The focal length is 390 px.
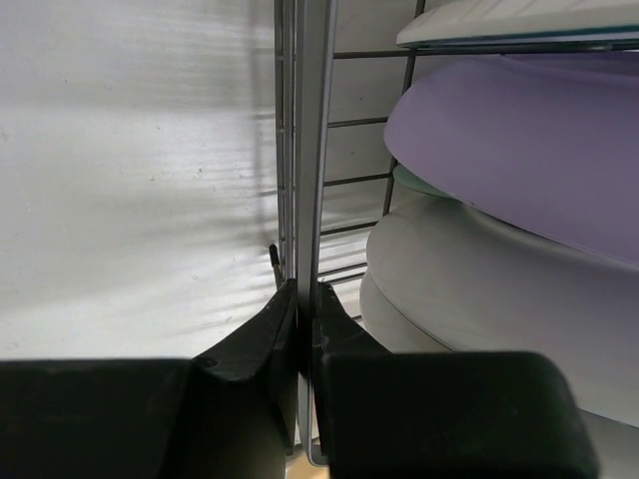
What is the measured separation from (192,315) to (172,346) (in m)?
0.03

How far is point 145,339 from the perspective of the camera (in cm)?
24.1

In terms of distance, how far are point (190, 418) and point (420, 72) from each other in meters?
0.20

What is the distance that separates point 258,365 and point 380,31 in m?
0.16

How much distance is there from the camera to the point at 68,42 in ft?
0.46

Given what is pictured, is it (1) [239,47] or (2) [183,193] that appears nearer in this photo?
(1) [239,47]

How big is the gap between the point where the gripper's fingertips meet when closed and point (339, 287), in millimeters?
125

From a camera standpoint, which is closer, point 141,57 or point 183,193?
point 141,57

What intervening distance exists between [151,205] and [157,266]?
0.129 ft

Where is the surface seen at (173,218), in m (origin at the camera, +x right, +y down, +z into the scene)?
(-0.077, -0.014, 0.200)

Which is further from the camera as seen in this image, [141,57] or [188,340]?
[188,340]

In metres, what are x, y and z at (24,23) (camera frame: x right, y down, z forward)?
(-0.103, -0.076, 0.134)

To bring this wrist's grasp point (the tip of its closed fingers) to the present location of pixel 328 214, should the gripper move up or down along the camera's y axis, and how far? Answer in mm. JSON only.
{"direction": "up", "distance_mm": 34}

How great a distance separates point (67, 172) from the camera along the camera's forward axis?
167 millimetres

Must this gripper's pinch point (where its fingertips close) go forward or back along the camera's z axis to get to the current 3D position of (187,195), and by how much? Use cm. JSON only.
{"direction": "forward", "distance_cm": 4.6}

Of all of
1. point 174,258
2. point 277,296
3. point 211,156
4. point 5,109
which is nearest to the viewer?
point 277,296

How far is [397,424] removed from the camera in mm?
30

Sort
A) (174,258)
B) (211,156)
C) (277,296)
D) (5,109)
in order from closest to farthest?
(277,296)
(5,109)
(211,156)
(174,258)

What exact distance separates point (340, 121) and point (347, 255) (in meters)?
0.09

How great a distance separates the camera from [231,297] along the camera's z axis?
24.9 centimetres

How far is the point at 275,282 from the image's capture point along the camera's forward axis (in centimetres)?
25.7

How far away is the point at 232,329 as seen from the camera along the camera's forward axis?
0.27m

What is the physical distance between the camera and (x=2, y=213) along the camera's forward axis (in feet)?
0.55

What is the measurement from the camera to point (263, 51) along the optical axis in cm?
16.8

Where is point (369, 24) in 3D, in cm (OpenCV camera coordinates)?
(2.1, -9.7, 17.1)

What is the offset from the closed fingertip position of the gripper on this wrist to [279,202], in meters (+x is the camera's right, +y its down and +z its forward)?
(-0.018, -0.040, 0.067)

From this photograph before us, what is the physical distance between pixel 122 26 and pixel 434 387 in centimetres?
16.9
